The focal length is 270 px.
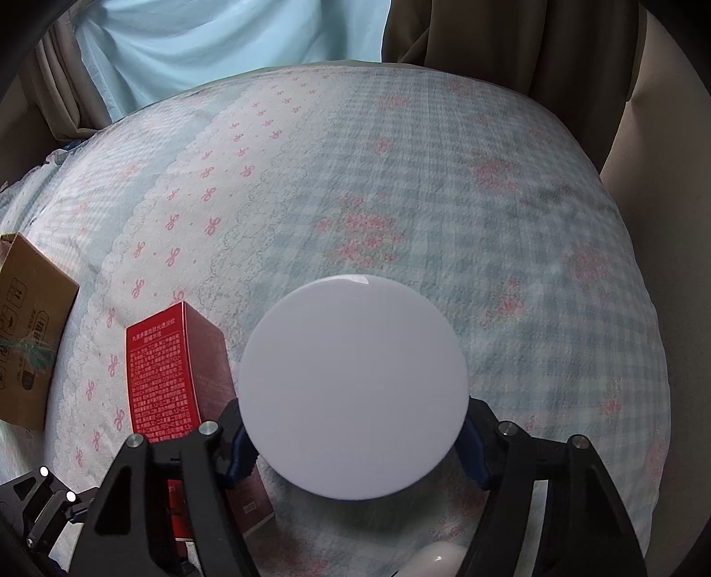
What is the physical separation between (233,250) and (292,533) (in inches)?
6.50

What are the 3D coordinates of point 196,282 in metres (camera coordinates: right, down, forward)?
(-0.101, -0.014, 0.152)

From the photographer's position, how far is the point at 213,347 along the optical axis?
4.65 inches

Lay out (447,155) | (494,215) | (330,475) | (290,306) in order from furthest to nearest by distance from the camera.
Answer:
(447,155) → (494,215) → (290,306) → (330,475)

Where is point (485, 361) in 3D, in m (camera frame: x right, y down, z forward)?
(0.062, 0.027, 0.119)

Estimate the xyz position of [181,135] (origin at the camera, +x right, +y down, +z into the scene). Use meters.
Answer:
(-0.234, -0.227, 0.258)

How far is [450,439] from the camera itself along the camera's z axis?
0.208 ft

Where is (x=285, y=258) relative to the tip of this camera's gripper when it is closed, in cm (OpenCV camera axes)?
(-4.2, -6.3, 2.4)

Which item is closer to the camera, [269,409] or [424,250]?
[269,409]

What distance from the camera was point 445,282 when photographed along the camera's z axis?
140 mm

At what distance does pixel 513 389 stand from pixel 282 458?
107 mm

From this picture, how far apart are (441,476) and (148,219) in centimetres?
28.4

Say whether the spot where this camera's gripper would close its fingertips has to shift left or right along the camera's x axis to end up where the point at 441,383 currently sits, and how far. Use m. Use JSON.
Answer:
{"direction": "right", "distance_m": 0.022}

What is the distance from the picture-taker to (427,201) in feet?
0.547

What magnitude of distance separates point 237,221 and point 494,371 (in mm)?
182

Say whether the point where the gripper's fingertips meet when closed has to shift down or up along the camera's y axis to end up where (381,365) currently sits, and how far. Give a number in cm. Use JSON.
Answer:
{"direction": "up", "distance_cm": 2.0}

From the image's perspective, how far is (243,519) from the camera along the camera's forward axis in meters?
0.071

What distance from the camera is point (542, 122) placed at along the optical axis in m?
0.240

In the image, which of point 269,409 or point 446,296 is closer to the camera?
point 269,409

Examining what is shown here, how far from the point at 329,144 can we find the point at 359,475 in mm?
231

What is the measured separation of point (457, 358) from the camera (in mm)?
72

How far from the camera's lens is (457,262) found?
5.69 inches

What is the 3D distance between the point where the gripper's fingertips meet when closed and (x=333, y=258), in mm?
68

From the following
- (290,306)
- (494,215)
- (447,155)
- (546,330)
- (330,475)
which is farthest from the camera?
(447,155)

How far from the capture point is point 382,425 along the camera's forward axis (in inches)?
2.62

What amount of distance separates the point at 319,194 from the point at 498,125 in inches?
8.65

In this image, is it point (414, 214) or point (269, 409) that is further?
point (414, 214)
